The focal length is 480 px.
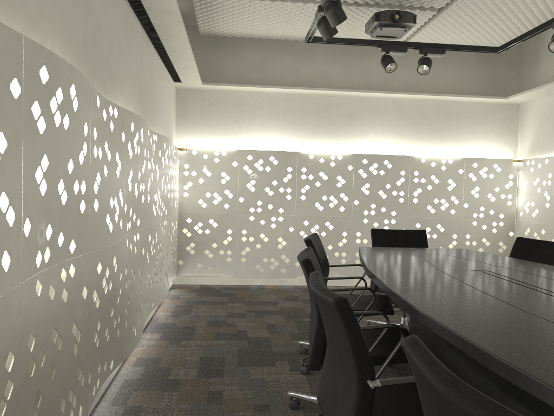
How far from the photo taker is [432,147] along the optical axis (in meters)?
5.18

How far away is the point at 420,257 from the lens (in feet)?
9.04

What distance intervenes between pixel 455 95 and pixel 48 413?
4.65m

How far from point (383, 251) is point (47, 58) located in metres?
2.19

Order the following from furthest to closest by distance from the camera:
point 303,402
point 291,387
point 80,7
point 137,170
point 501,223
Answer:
point 501,223 → point 137,170 → point 291,387 → point 303,402 → point 80,7

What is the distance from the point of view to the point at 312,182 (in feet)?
16.2

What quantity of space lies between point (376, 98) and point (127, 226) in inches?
128

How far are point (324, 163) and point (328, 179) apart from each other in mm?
174

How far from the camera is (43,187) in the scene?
1.56 m

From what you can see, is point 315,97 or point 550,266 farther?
point 315,97

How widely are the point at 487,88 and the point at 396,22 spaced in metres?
2.14

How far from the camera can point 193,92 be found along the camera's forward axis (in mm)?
4933

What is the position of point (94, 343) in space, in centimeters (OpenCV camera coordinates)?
(-75, 56, 198)

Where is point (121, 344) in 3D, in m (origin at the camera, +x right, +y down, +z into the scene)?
(-0.80, 0.70, 2.47)

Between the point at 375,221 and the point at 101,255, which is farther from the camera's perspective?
the point at 375,221

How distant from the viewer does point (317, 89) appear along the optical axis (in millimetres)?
4808

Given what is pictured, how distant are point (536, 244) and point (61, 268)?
2.76 metres

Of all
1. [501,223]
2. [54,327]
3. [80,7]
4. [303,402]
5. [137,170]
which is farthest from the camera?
[501,223]

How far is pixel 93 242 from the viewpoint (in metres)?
1.91

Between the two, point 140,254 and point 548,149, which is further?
point 548,149

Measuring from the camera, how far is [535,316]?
1496mm

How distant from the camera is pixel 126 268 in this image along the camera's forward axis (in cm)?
257

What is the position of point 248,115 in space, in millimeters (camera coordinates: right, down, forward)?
(-301, -966, 4993)
